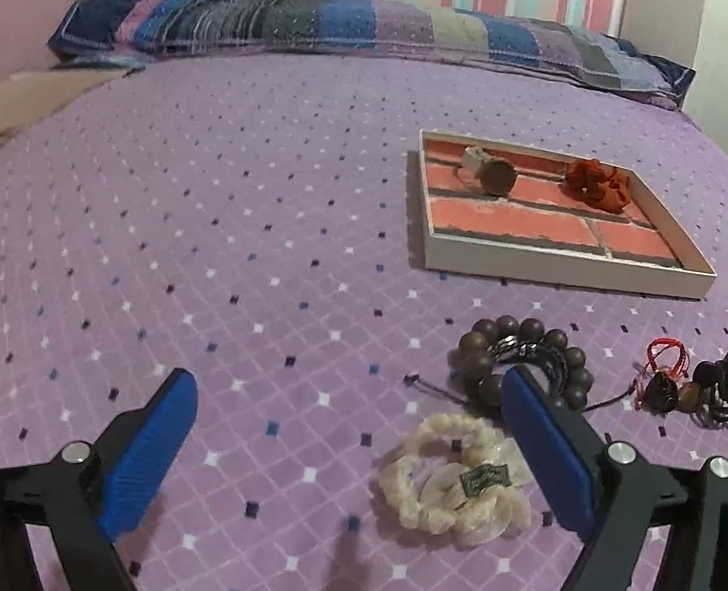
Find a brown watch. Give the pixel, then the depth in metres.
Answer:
[494,175], 0.421 metres

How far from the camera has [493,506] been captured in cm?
18.0

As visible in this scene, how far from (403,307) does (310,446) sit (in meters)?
0.128

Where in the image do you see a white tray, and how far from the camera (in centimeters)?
(556, 266), 32.0 centimeters

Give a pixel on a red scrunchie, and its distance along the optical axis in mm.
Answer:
(599, 183), 429 mm

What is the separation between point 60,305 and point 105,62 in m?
1.020

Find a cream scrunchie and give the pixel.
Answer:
[451,479]

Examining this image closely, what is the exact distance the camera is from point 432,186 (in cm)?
43.9

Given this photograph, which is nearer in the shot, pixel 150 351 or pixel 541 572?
pixel 541 572

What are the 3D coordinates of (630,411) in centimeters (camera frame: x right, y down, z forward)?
(18.9, 8.7, 23.4)

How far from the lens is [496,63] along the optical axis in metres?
0.970

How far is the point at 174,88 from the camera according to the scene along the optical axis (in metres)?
0.696

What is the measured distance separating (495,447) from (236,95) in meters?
0.721

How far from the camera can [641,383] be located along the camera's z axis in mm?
251

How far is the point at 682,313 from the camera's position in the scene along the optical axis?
1.036 ft

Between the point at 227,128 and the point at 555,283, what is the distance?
49.4cm

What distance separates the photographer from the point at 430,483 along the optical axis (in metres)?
0.197

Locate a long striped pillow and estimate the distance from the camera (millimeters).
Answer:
[346, 27], 941 millimeters

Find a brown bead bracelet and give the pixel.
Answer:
(477, 364)

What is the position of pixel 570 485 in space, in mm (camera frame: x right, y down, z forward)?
(44, 42, 72)

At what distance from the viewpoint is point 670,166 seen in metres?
0.599

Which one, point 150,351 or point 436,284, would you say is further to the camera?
point 436,284

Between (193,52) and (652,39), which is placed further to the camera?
(652,39)
